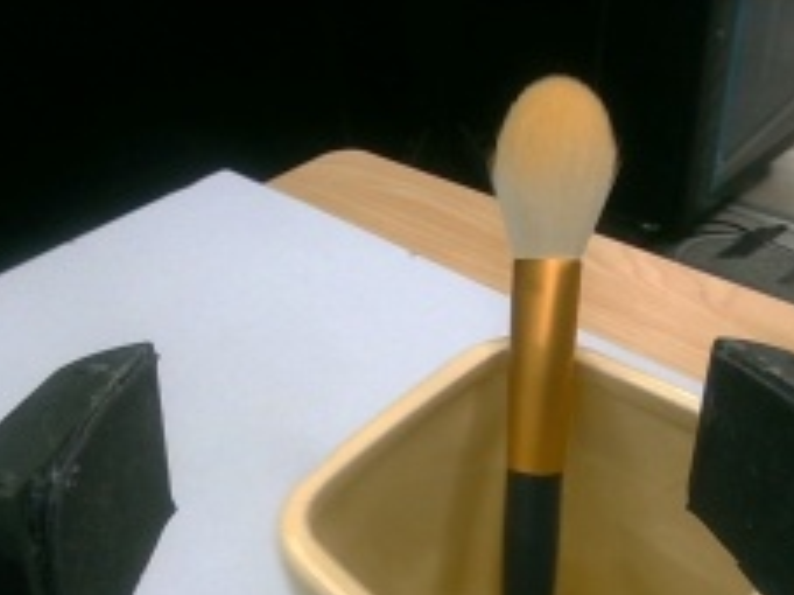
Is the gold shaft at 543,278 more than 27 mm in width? No
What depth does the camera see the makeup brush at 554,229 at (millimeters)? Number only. 158
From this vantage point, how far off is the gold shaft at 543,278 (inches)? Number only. 6.3
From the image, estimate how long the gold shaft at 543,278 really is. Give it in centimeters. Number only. 4.6
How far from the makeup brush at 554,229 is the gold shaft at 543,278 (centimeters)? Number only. 1.0
